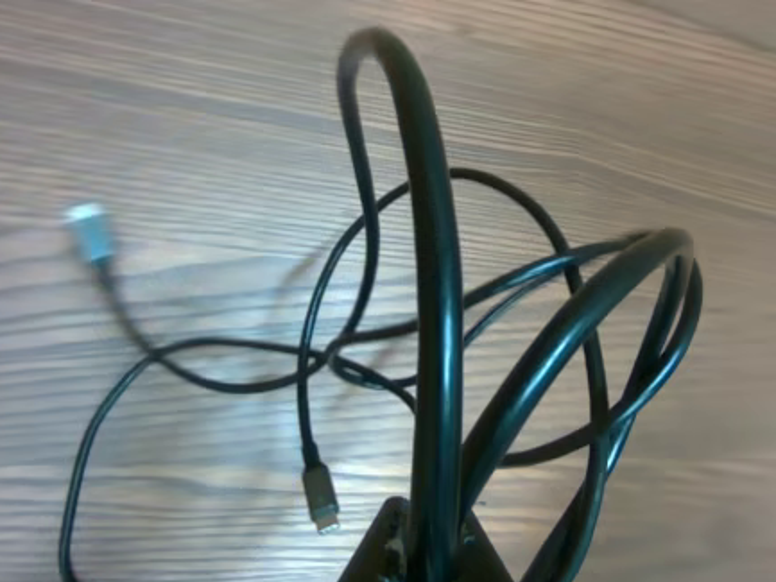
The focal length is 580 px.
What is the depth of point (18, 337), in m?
0.289
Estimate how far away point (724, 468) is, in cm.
45.3
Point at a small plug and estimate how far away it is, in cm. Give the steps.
Position in the image: (318, 477)
Edge pixels: (313, 465), (329, 530)
Apparent size = √((329 − 313)² + (530 − 465)²) = 67 px
Physical size ≈ 3.7 cm
Depth = focal length × physical size / apparent size = 580 × 3.7 / 67 = 32.0 cm
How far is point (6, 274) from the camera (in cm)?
29.1
